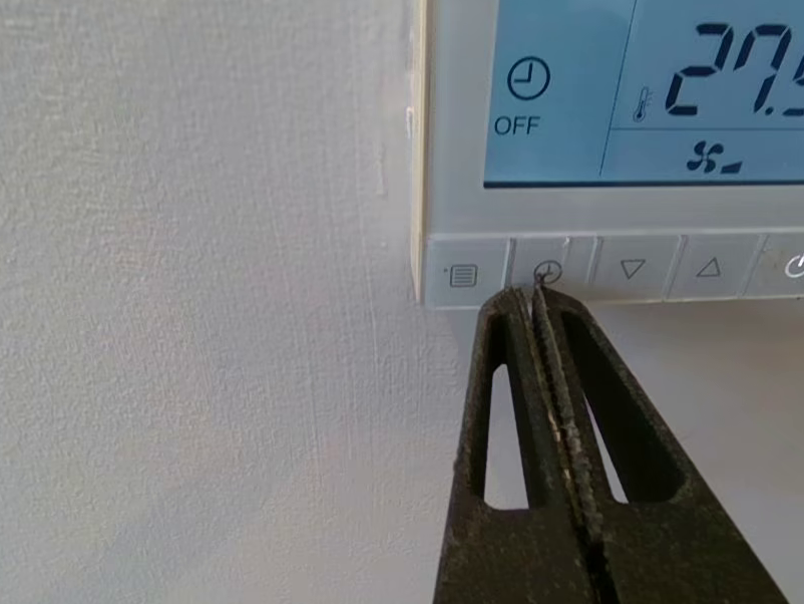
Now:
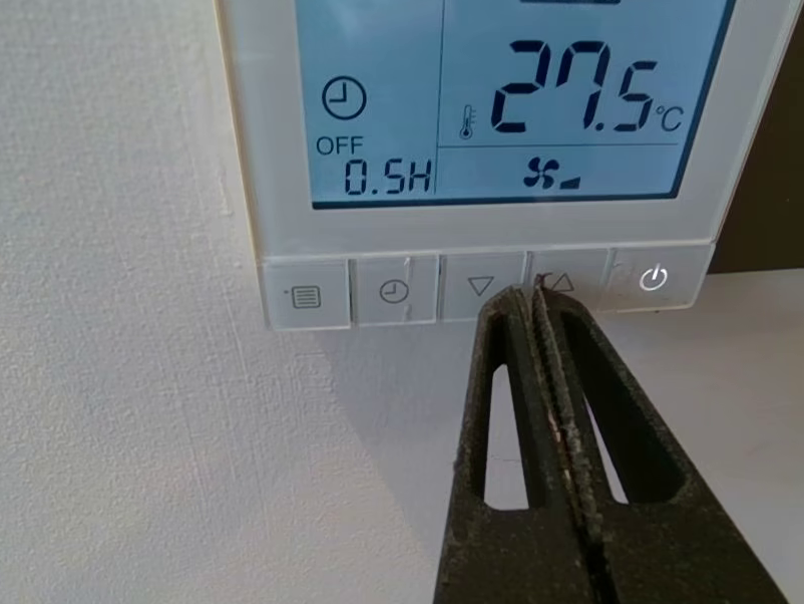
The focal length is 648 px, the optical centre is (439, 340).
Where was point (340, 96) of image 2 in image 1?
[525, 77]
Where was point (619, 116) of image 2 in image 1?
[789, 101]
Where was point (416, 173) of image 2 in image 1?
[585, 154]
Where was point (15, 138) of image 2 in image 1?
[194, 117]
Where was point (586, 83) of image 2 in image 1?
[763, 67]
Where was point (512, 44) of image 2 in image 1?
[698, 27]
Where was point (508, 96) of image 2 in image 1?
[685, 79]
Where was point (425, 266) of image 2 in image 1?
[582, 247]
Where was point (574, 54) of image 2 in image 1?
[756, 37]
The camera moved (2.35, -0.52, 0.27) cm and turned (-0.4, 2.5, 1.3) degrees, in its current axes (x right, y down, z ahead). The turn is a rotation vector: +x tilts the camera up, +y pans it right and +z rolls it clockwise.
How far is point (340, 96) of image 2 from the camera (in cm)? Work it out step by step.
Match in image 1: (525, 77)
Lens distortion: small
Without the rotation = (525, 77) rotated by (0.4, -2.5, -1.3) degrees = (491, 71)
Shift in x = 491 − 340 = 151 px
Pixels from centre = 491 − 439 = 52 px
Depth = (focal length × move right − pixels from centre × move ahead) ÷ shift = (648 × 2.35 − 52 × 0.27) ÷ 151 = (1522.8 − 14.04) ÷ 151 = 1508.76 ÷ 151 = 10.0 cm
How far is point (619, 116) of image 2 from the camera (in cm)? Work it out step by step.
Match in image 1: (789, 101)
Lens distortion: small
Without the rotation = (789, 101) rotated by (0.4, -2.5, -1.3) degrees = (749, 94)
Shift in x = 749 − 619 = 130 px
Pixels from centre = 749 − 439 = 310 px
Depth = (focal length × move right − pixels from centre × move ahead) ÷ shift = (648 × 2.35 − 310 × 0.27) ÷ 130 = (1522.8 − 83.7) ÷ 130 = 1439.1 ÷ 130 = 11.1 cm
